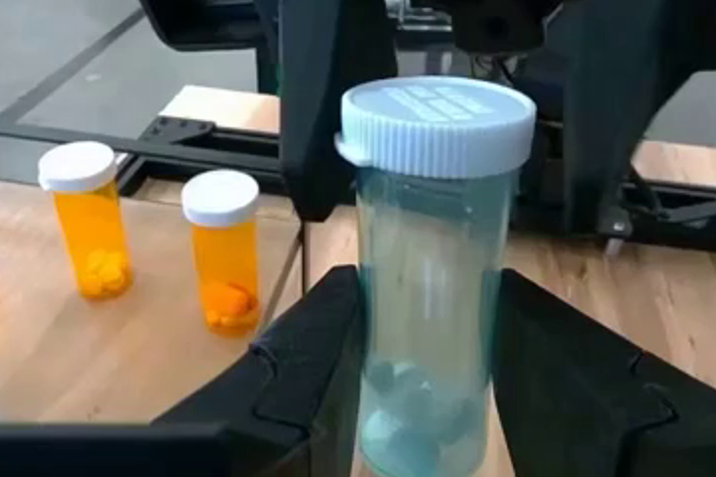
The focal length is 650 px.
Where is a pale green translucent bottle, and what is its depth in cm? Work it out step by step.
Position in the image: (422, 322)
Endpoints: (383, 476), (442, 79)
Span in the image = sqrt((442 - 383)**2 + (476 - 79)**2) = 401 px
Physical span ~ 6.4 cm
Depth = focal length * physical span / span in the image = 650 * 6.4 / 401 = 10.4 cm
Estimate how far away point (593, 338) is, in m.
0.08
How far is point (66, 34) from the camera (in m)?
2.96
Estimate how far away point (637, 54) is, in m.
0.10
